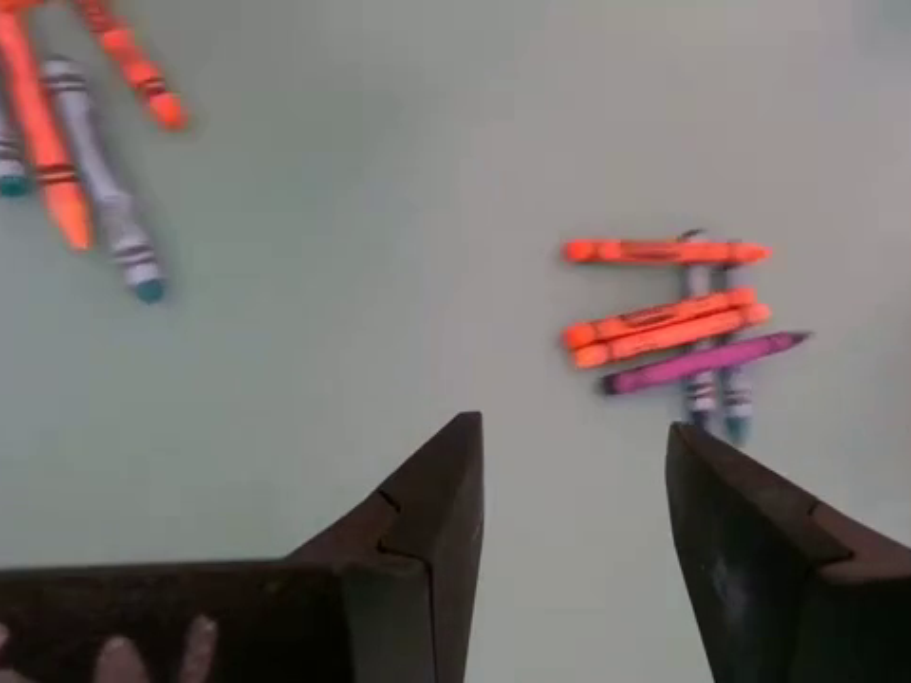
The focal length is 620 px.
**Question:** Tool tip moves 300 millimeters along its heading. Still short of the orange crayon at (638, 253) afterwards? Reply YES or NO.
**Answer:** NO

**Question:** Need the left-right offset of the purple-pink crayon at (744, 351) wrt the fingertips. Measure in mm.
**Answer:** right: 80

**Question:** fingertips to the purple-pink crayon at (744, 351), forward component along the approach axis only (mm)?
**Answer:** 137

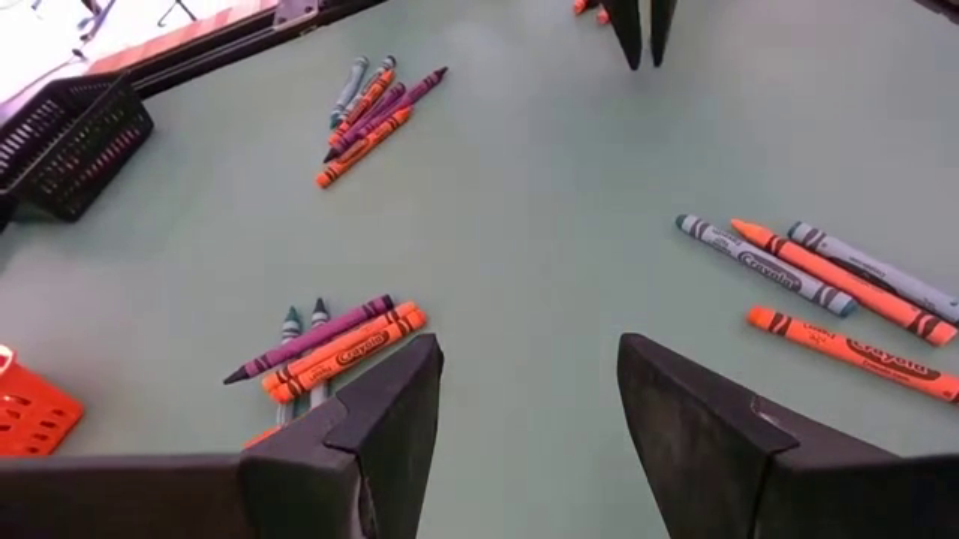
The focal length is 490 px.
**Question:** Tool tip moves 400 millimeters along its heading. Still short of the purple-pink crayon at (378, 306) afterwards? Reply YES or NO.
**Answer:** NO

**Question:** Need the left-right offset of the purple-pink crayon at (378, 306) wrt the fingertips. Measure in mm.
**Answer:** left: 69

**Question:** fingertips to the blue-grey crayon at (794, 279), forward component along the approach axis only (mm)?
**Answer:** 102

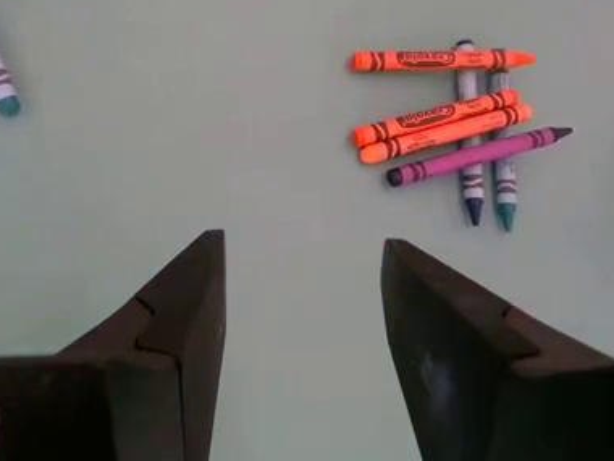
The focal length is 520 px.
**Question:** Tool tip moves 90 millimeters along its heading. Still short of the purple-pink crayon at (508, 146) afterwards? Reply YES or NO.
**Answer:** YES

**Question:** Need the left-right offset of the purple-pink crayon at (508, 146) wrt the fingertips. Measure in mm.
**Answer:** right: 104

**Question:** fingertips to the orange crayon at (398, 126), forward component along the approach axis only (mm)?
**Answer:** 130

